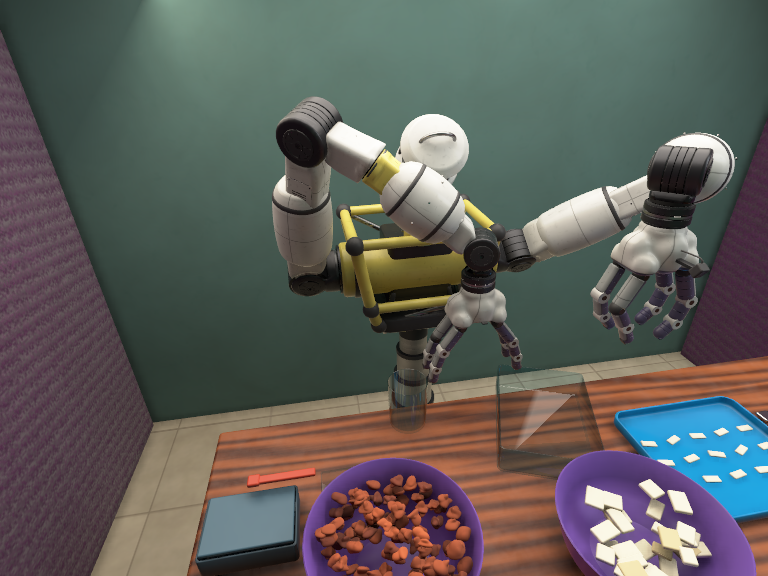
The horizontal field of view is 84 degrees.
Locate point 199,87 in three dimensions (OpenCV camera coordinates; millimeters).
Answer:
(-657, -714, 1509)

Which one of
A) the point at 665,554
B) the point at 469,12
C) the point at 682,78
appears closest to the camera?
the point at 665,554

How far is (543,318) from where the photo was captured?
88.53 inches

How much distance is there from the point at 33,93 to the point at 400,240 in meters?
1.364

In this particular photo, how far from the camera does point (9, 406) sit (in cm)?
121.3

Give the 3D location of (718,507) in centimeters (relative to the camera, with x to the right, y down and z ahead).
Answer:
(60.0, 39.4, 76.0)

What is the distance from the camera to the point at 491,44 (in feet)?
5.245

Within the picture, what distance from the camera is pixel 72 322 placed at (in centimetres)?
154.8

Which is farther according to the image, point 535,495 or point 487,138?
point 487,138

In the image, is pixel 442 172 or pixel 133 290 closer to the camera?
pixel 442 172

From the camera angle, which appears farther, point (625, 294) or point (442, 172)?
point (442, 172)

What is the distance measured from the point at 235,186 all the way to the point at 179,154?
0.735 ft

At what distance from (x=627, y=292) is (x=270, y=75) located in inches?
53.85

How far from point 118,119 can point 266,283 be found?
0.815m

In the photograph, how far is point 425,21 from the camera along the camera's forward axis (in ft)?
5.015

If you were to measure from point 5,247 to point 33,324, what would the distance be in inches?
9.90

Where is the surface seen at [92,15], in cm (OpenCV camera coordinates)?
(-94.2, -88.1, 136.8)

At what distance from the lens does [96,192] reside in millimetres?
1612

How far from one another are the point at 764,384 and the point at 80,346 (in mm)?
2237

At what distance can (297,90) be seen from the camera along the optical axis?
156.4 cm

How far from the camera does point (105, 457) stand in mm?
1672

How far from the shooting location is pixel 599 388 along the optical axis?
1.192 meters

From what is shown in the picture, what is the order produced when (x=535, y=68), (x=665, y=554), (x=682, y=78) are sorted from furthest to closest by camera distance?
1. (x=682, y=78)
2. (x=535, y=68)
3. (x=665, y=554)
